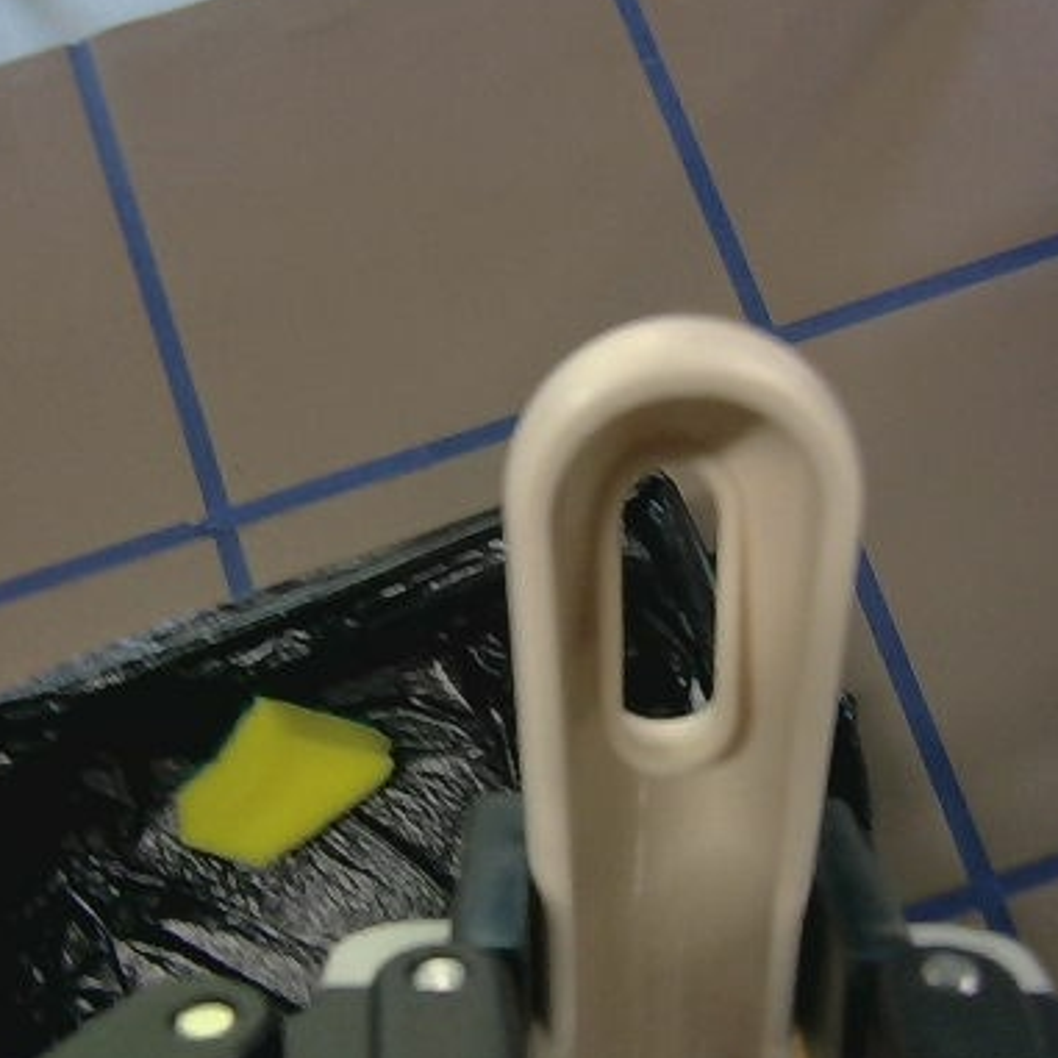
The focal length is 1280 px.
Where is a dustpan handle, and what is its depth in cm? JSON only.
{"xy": [670, 828], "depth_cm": 13.3}
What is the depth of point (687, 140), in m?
0.579
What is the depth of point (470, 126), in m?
0.588
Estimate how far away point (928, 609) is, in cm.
51.0
